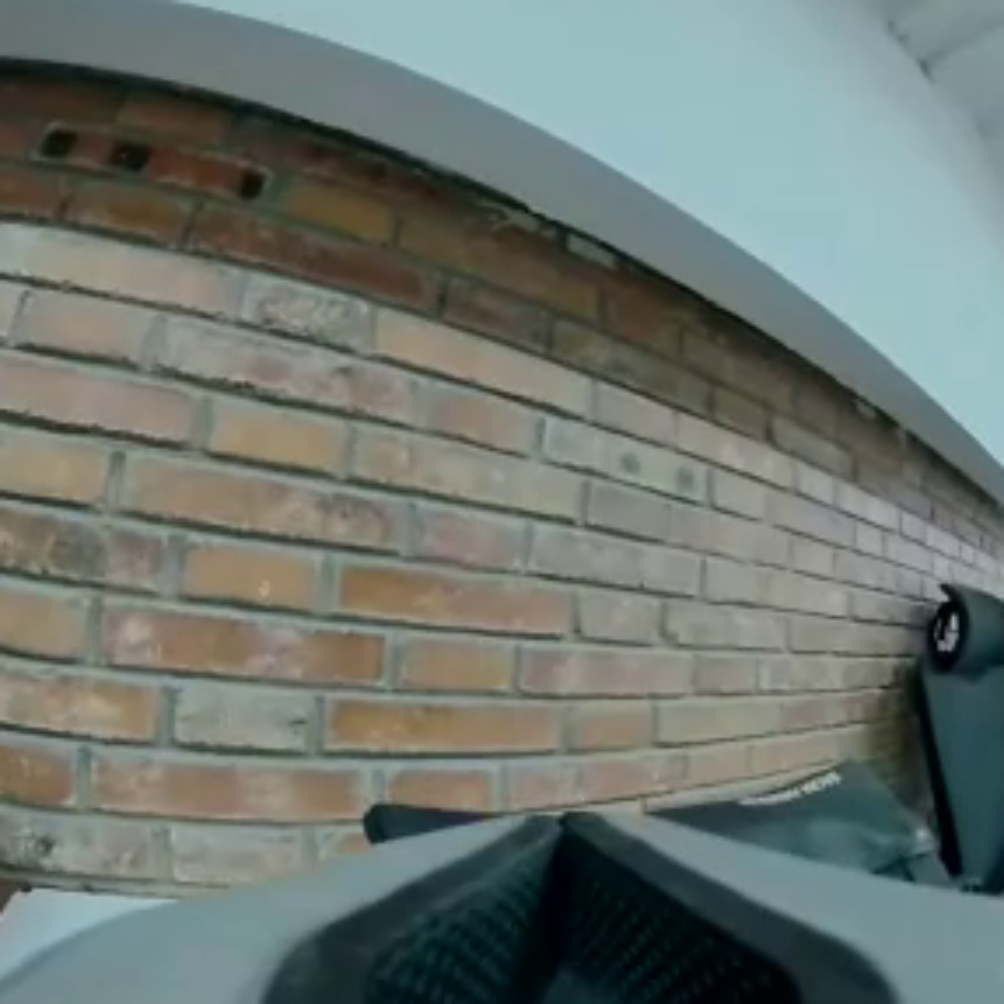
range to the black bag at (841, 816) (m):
0.249
